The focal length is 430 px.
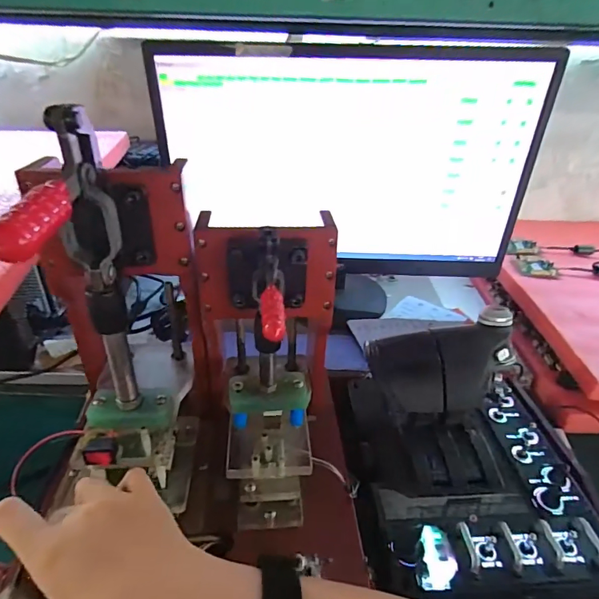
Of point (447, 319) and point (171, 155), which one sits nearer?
point (171, 155)

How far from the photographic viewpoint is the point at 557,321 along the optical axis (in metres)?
0.58

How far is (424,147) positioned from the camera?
57.5 centimetres

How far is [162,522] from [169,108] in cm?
48.4

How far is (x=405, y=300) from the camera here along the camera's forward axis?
2.336 ft

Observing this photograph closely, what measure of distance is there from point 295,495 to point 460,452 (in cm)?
16.6

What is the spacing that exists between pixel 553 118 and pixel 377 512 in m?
0.78

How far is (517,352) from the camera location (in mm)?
608

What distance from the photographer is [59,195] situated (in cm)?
21.5

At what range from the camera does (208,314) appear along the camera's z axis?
1.130 ft

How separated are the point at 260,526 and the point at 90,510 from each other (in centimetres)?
13.0

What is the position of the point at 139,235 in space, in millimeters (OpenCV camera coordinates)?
(-112, -45, 300)

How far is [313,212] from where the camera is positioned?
2.078 feet

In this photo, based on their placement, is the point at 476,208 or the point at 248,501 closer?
the point at 248,501

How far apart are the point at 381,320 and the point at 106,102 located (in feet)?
2.02

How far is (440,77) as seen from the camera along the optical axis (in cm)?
51.7

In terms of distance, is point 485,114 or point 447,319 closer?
point 485,114

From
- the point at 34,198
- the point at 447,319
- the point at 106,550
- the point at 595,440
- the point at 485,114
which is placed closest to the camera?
the point at 34,198

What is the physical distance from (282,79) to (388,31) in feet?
0.53

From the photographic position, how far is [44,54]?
71.3 cm

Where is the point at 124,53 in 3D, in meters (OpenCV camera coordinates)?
(-0.289, -0.406, 0.704)

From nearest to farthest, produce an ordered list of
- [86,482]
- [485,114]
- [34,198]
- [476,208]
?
[34,198] < [86,482] < [485,114] < [476,208]

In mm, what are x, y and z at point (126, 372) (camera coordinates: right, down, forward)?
(-131, 56, 322)
